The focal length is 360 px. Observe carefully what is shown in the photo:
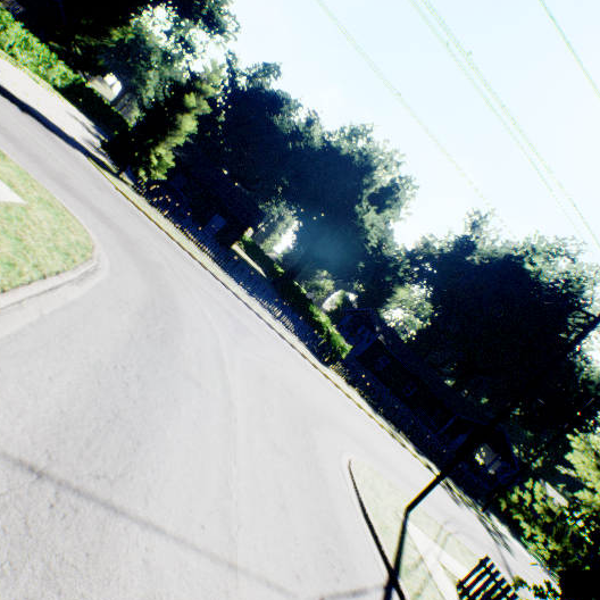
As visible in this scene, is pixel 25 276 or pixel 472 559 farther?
pixel 472 559

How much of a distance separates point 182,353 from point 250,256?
192ft

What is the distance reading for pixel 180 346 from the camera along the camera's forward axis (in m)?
8.63

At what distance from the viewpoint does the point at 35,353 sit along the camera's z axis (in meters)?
4.71

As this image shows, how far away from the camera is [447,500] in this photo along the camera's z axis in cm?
2096

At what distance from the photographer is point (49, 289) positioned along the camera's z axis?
6.08 meters

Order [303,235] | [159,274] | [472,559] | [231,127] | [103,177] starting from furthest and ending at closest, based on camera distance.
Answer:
1. [231,127]
2. [303,235]
3. [103,177]
4. [472,559]
5. [159,274]

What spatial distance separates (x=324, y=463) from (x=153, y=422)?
5970 millimetres

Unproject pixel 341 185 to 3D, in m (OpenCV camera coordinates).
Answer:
(4.52, -12.81, 40.06)

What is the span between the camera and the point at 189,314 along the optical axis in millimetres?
11013

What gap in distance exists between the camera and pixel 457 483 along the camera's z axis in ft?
104

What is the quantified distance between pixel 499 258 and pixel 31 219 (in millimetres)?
71109

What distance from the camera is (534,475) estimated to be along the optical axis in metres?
56.1

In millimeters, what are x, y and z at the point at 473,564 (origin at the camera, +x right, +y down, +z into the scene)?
(6109, 9337, 13832)

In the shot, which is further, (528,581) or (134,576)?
(528,581)

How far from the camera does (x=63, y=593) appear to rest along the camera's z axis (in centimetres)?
296

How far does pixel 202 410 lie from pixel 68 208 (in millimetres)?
7285

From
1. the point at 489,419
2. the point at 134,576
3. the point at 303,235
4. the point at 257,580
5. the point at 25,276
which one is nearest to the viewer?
the point at 134,576

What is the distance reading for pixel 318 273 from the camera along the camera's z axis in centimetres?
7726

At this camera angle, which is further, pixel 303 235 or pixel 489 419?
pixel 303 235

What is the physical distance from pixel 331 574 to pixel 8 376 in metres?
5.71

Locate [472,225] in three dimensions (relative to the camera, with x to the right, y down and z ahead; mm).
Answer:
(30491, -13477, 65720)

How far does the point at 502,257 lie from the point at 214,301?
59890mm
